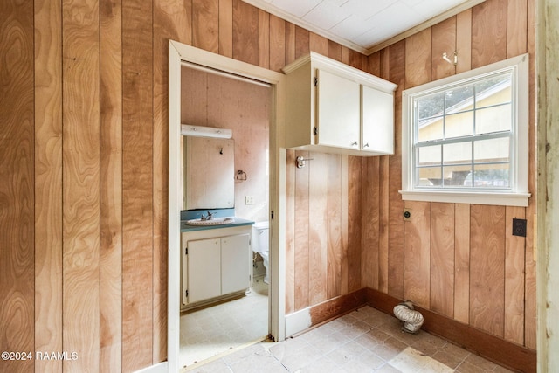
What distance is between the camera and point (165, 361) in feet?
5.35

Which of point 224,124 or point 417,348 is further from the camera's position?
point 224,124

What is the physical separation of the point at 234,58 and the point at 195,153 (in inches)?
55.6

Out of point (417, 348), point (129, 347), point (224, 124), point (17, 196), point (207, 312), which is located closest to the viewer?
point (17, 196)

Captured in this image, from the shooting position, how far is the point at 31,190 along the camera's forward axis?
1.30 metres

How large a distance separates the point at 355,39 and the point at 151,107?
198cm

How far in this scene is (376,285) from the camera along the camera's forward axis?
105 inches

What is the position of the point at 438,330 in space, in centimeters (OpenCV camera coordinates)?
(135, 122, 218)

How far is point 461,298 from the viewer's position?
2061 mm

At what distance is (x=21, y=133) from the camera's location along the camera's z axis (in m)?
1.28

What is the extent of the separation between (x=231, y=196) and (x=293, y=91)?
5.40 ft

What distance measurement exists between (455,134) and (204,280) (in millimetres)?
2673

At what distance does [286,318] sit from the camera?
7.01 ft

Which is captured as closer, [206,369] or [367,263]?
[206,369]

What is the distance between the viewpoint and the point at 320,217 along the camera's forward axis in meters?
2.40

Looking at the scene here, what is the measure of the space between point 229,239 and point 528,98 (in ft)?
8.87

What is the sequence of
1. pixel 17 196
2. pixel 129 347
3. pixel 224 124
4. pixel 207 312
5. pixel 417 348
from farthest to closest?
1. pixel 224 124
2. pixel 207 312
3. pixel 417 348
4. pixel 129 347
5. pixel 17 196

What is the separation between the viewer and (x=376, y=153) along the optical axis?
2373mm

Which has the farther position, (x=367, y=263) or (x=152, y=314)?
(x=367, y=263)

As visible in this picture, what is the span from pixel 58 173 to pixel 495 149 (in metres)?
2.83

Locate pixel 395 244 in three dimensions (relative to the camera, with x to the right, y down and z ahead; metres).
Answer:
(1.12, 0.56, 2.50)

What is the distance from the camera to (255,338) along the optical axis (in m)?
2.15

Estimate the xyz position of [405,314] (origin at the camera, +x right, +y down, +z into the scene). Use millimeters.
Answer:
(1067, 1086, 2186)
